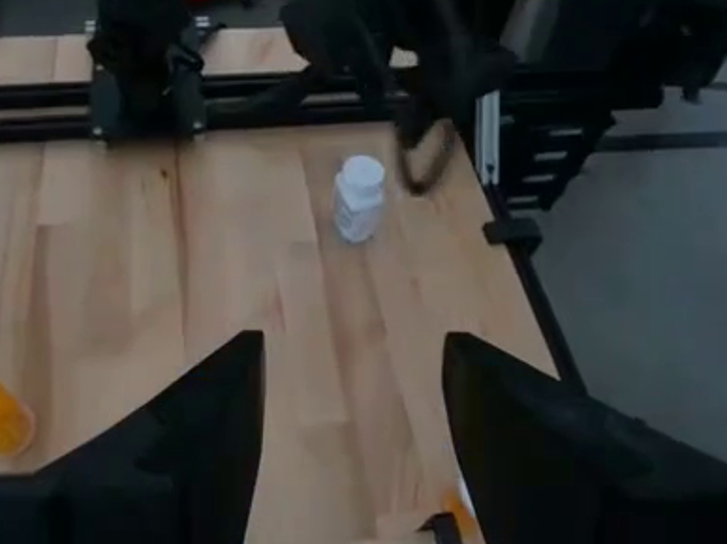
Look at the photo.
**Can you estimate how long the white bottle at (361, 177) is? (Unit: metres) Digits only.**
0.087

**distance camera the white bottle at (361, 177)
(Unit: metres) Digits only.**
0.570

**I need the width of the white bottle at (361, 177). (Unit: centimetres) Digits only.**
4.7

